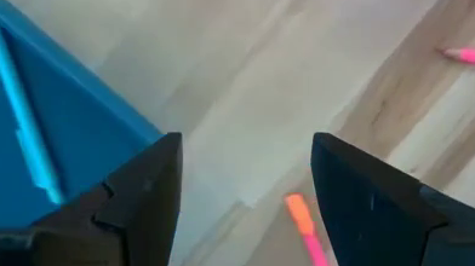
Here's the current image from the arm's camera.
[request] How far are you from the light blue stick at (16, 105)? Measure from the fingertips. In inches, please. Answer in a sentence.
[reply] The gap between the jaw tips and the light blue stick at (16, 105) is about 7.3 inches.
